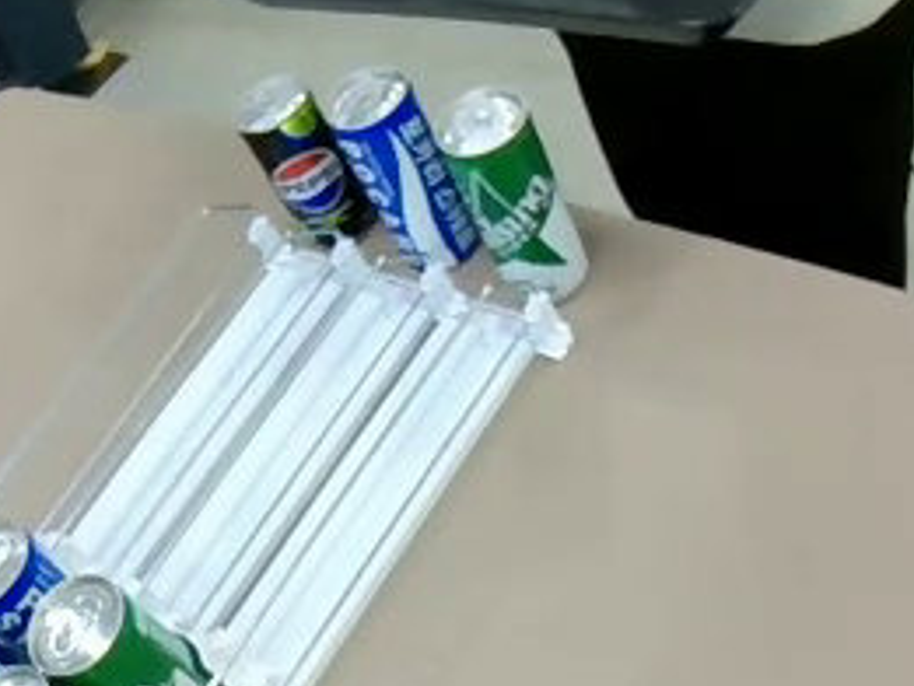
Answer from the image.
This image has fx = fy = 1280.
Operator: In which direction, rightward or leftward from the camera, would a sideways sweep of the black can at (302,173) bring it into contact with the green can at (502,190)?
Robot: rightward
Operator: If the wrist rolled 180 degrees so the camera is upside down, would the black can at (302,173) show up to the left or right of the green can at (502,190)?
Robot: right
